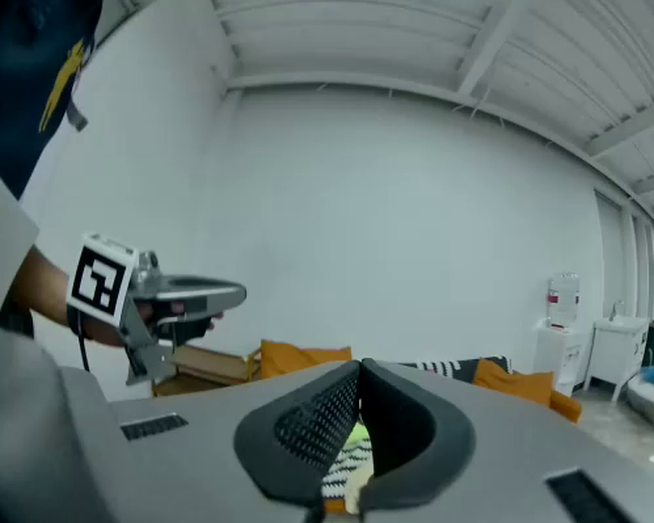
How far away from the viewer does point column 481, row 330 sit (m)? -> about 1.13 m
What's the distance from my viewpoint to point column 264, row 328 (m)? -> about 1.25 m
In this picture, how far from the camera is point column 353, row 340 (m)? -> about 1.21 m
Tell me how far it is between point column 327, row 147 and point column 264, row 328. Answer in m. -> about 1.29 m
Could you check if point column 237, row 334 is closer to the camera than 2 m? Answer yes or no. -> yes
